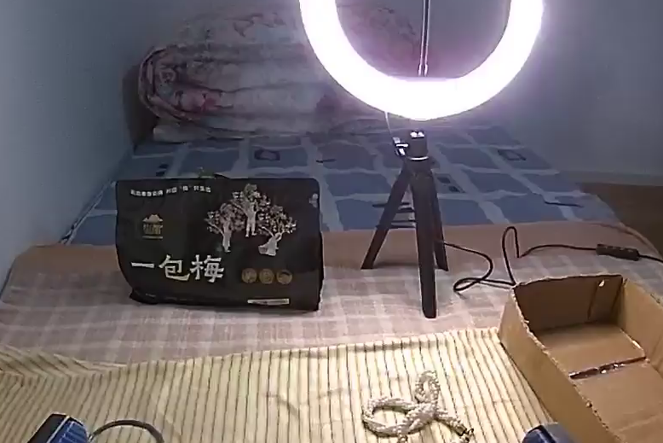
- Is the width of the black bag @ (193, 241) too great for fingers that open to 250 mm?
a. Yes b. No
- b
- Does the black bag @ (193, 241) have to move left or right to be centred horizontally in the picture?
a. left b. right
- b
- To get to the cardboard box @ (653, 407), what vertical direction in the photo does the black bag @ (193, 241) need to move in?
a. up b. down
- b
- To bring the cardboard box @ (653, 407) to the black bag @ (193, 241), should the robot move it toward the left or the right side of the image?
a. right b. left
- b
